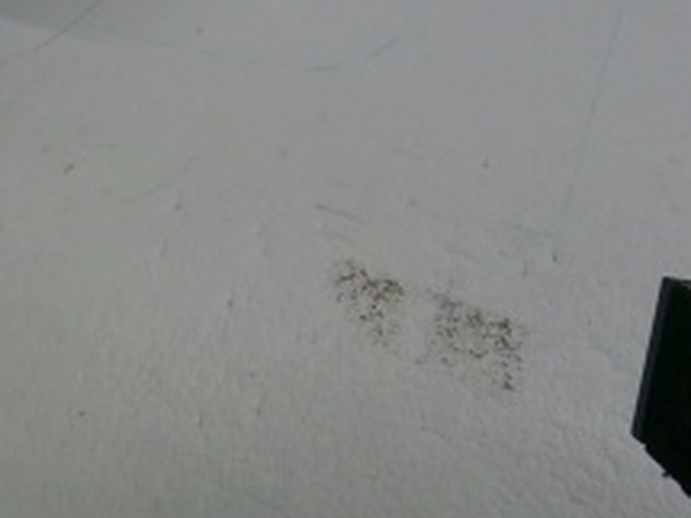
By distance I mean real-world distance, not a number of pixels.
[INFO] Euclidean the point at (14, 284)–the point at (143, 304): 39 mm
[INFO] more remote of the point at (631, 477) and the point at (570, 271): the point at (570, 271)
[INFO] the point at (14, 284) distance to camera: 185 mm
